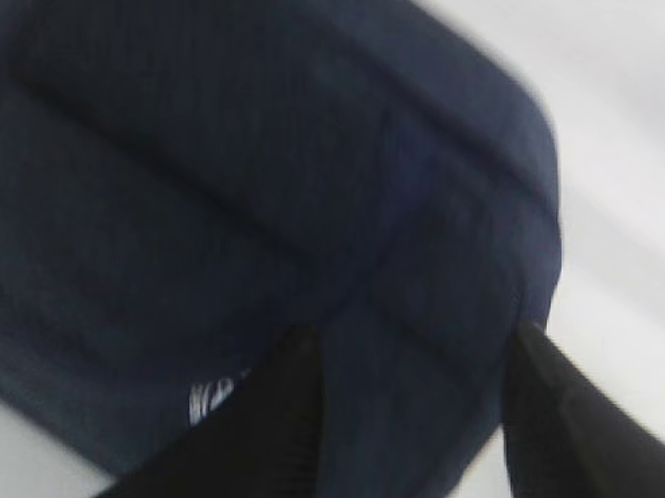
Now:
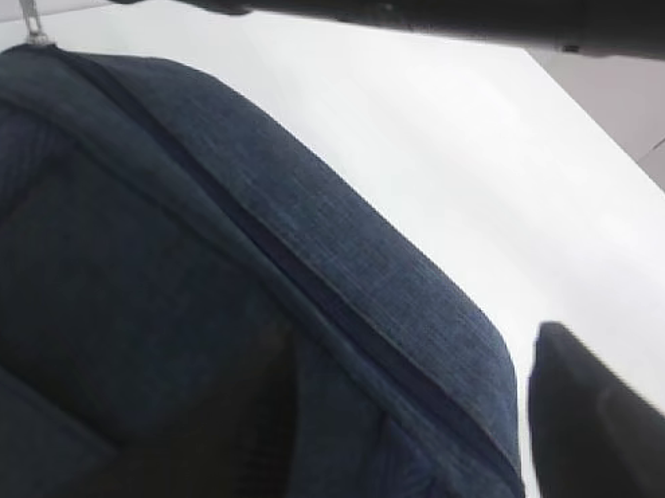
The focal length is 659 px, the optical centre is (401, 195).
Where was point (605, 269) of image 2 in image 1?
[663, 89]
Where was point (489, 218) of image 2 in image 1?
[535, 58]
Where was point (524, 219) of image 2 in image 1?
[572, 54]
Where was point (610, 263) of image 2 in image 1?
out of view
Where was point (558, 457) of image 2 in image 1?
on the gripper
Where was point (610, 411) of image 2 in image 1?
on the gripper
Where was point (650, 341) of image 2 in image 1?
out of view
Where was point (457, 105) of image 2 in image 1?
out of view
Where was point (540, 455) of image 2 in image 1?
on the gripper
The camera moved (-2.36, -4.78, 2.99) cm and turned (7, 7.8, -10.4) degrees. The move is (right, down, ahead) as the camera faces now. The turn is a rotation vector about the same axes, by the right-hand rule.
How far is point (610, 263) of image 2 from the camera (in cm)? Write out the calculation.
In image 1: out of view, so can't triangulate
Estimated depth ≈ 57.5 cm
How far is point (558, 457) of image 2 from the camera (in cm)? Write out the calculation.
In image 1: it moves with the camera, so can't triangulate
Estimated depth ≈ 10.1 cm
